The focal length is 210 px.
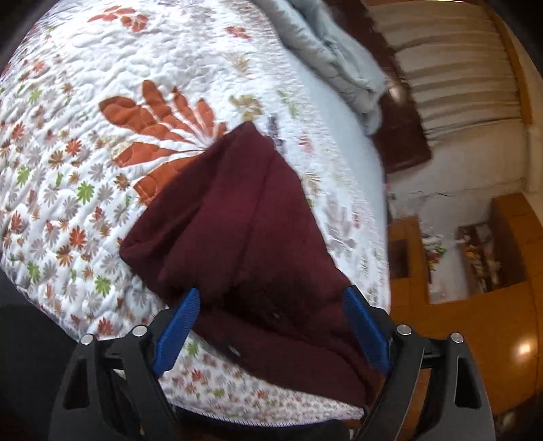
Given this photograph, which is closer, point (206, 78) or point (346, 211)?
point (206, 78)

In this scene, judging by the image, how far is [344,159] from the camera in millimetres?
711

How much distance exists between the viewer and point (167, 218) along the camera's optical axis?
13.8 cm

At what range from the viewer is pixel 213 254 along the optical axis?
13.3cm

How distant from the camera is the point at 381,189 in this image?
1.398 m

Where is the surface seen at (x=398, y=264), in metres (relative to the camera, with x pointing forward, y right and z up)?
(1.974, 1.412, -0.370)

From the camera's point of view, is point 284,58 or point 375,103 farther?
point 375,103

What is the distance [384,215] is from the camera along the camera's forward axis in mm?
1291

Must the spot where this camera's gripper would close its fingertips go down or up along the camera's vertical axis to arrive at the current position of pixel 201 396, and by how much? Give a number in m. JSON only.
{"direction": "down", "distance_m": 0.131}

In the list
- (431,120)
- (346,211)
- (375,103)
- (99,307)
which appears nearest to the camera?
(99,307)

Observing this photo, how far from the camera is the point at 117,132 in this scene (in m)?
0.114

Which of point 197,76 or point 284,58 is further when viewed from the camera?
point 284,58

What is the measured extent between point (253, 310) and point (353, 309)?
10.4 centimetres

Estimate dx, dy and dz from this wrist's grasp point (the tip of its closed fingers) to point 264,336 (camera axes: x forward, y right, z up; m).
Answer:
(0.052, -0.006, -0.066)

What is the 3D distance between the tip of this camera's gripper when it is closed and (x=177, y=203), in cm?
9.1

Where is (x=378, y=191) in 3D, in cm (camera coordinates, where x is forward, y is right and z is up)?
(119.9, 68.8, 25.4)

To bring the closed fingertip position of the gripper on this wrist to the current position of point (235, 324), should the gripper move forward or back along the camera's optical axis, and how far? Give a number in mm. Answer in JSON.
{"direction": "forward", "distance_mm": 41}

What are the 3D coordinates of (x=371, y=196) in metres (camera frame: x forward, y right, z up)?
(0.953, 0.502, 0.172)

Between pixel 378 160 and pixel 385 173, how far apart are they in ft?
1.057

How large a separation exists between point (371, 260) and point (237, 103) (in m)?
0.630

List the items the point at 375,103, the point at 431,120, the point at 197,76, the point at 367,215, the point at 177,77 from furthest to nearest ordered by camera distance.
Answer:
1. the point at 431,120
2. the point at 375,103
3. the point at 367,215
4. the point at 197,76
5. the point at 177,77

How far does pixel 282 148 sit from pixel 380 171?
1542 millimetres

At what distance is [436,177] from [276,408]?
8.240ft

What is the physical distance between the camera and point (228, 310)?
17.2 cm

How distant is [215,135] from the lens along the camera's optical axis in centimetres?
20.6

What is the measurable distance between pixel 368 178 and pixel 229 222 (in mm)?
1087

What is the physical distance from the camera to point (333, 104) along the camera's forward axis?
32.18 inches
